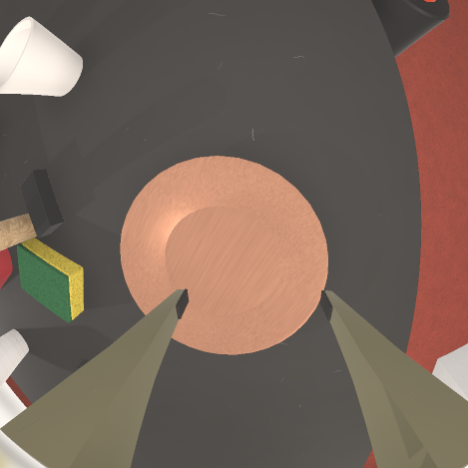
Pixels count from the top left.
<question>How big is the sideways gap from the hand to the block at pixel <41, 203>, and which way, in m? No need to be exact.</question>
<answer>0.21 meters to the left.</answer>
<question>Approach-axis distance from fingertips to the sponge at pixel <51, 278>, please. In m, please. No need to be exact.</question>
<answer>0.03 meters.</answer>
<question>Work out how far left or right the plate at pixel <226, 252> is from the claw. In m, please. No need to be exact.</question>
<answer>0.02 meters to the left.</answer>
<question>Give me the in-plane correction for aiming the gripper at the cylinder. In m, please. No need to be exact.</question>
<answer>0.25 meters to the left / 0.04 meters up.</answer>
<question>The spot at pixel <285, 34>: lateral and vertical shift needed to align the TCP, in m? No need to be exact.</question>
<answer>0.03 meters to the right / 0.19 meters up.</answer>
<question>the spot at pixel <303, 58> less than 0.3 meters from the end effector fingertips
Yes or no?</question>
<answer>Yes.</answer>
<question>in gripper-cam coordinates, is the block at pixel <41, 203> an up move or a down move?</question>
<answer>Up.</answer>
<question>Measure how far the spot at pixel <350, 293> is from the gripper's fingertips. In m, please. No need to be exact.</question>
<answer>0.11 meters.</answer>
